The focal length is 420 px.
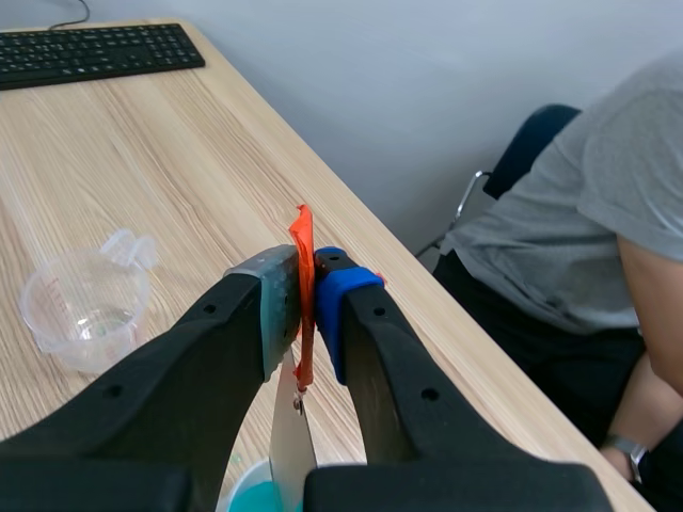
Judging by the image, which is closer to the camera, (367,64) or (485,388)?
(485,388)

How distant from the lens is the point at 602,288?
0.623 meters

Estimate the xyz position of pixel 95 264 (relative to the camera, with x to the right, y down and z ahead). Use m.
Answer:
(-0.229, 0.009, 0.375)

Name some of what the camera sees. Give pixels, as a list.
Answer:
- strip [289, 441]
- blue liquid [252, 499]

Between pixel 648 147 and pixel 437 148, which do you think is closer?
pixel 648 147

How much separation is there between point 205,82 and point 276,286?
2.236ft

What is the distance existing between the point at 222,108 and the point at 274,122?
0.276 ft

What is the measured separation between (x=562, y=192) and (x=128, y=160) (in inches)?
24.95

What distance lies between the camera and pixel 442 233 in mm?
1197

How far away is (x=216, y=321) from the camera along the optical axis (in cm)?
8.3

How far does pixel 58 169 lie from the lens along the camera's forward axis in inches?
20.11

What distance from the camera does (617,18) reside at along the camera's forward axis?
73.9cm

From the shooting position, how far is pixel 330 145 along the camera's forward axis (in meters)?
0.985

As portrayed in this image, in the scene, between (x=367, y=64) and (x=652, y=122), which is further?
(x=367, y=64)

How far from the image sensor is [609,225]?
20.54 inches

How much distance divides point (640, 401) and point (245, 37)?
934mm

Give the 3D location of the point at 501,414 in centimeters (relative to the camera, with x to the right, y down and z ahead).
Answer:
(17.2, 18.1, 46.7)

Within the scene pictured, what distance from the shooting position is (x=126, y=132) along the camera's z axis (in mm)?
576
